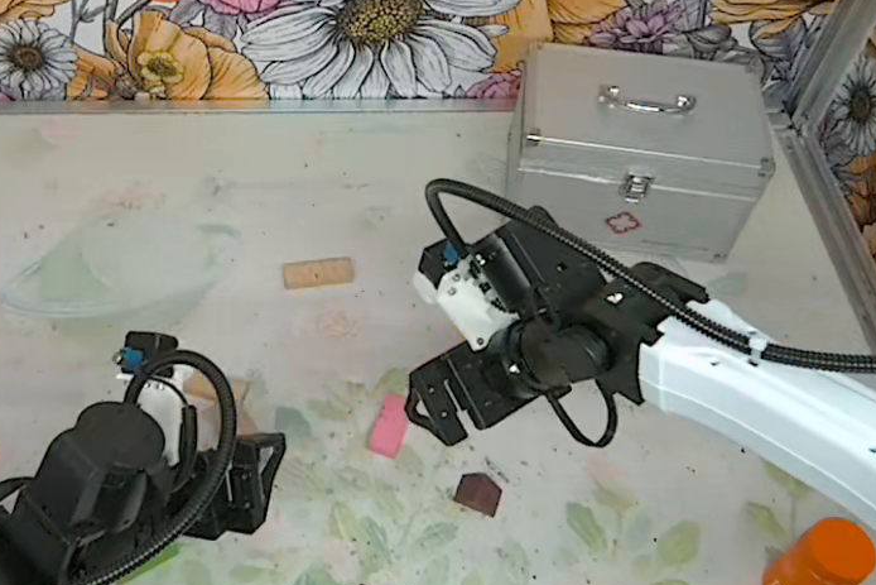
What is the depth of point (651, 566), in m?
0.868
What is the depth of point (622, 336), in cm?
59.3
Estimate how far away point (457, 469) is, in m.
0.930
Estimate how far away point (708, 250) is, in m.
1.080
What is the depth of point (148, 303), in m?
1.046
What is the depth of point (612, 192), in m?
1.029
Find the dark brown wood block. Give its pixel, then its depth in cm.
(476, 489), 89.5 cm
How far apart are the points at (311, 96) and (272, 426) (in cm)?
48.4
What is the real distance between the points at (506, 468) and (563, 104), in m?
0.386
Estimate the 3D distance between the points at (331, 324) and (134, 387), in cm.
39.3
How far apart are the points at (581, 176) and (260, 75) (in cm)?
44.5
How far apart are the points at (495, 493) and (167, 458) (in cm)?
43.1
